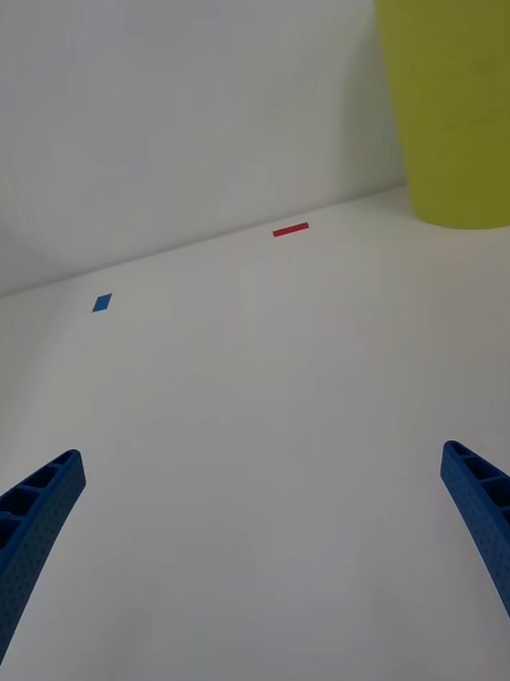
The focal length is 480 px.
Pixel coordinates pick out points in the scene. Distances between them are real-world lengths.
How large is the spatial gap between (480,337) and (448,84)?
225 mm

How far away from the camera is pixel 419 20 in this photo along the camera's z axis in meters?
0.381

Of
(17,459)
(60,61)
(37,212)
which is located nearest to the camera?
(17,459)

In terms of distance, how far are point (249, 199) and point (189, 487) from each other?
1.360 feet

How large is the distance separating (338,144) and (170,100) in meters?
0.207

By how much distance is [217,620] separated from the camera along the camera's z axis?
23.7 centimetres

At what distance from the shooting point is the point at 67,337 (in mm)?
538

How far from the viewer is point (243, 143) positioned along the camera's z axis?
0.574 m

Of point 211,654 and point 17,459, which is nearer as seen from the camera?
point 211,654

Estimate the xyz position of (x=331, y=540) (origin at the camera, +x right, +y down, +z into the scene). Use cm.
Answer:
(4.0, 10.5, 25.5)

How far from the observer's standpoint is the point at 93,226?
0.631m

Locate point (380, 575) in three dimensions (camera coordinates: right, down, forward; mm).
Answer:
(60, 113, 233)

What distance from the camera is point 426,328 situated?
0.380 m

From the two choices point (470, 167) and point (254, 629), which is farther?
point (470, 167)

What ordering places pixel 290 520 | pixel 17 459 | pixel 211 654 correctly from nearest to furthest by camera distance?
pixel 211 654 → pixel 290 520 → pixel 17 459

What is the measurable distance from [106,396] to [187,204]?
298 millimetres

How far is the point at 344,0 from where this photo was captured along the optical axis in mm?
488

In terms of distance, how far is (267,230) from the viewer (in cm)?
62.6

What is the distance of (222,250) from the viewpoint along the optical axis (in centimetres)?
61.0

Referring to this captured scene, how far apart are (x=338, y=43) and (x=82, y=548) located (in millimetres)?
540

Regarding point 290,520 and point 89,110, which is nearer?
point 290,520

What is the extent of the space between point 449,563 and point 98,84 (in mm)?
559

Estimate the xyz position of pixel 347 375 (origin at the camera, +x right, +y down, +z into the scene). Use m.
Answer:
(0.070, 0.026, 0.362)
